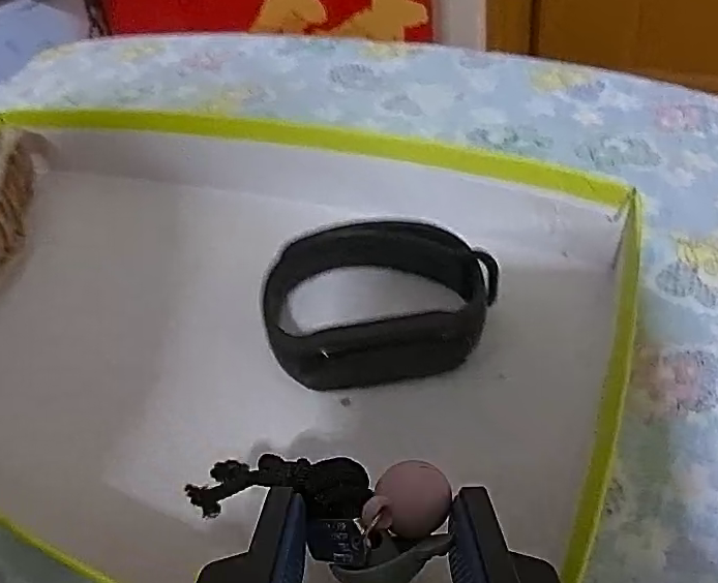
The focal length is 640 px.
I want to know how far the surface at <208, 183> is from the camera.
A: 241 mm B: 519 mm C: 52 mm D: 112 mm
A: 241 mm
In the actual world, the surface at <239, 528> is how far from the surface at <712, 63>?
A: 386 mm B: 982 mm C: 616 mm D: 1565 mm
B: 982 mm
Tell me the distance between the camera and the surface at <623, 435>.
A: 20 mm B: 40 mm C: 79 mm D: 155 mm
D: 155 mm
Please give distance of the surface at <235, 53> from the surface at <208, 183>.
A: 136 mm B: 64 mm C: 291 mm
A: 136 mm
